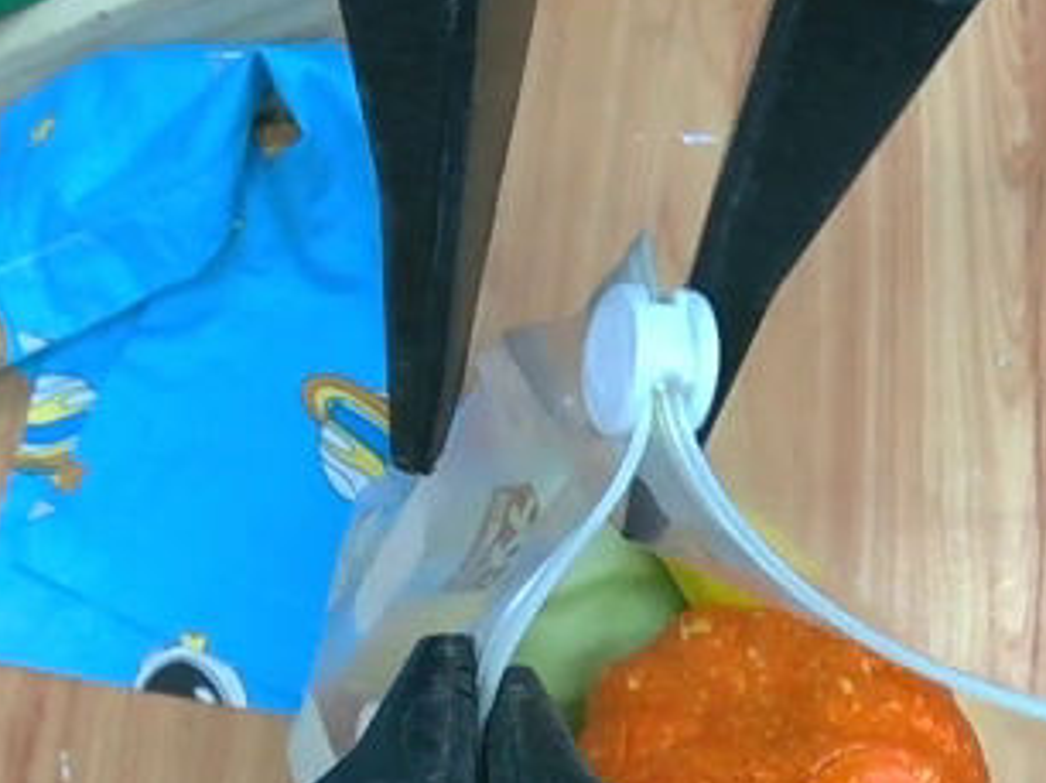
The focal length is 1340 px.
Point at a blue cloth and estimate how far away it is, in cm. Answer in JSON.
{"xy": [165, 261], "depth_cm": 41.1}
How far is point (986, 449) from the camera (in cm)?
40.3
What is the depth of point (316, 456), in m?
0.42
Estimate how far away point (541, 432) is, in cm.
16.6
